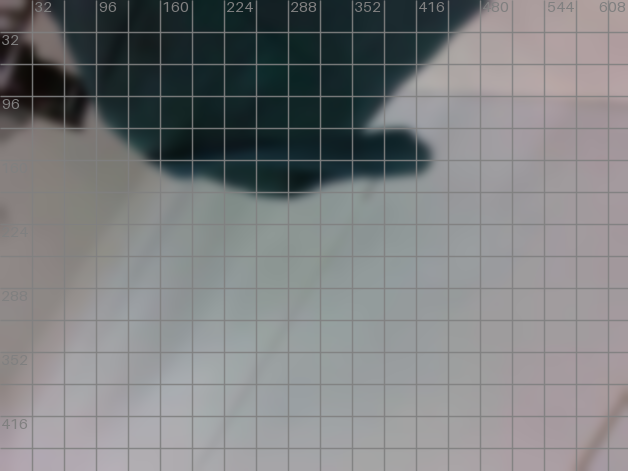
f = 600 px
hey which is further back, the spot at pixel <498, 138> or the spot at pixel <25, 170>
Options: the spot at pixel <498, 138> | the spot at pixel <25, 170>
the spot at pixel <25, 170>
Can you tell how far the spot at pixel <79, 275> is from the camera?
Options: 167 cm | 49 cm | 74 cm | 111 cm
167 cm
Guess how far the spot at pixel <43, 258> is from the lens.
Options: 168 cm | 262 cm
168 cm
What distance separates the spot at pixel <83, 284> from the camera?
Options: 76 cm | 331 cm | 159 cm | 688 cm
159 cm
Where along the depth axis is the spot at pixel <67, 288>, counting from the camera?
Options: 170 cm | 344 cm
170 cm
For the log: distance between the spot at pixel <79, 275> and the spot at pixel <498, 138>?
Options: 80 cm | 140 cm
140 cm
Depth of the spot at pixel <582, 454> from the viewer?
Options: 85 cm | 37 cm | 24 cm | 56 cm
37 cm
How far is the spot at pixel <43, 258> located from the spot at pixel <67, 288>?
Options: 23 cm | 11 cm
11 cm
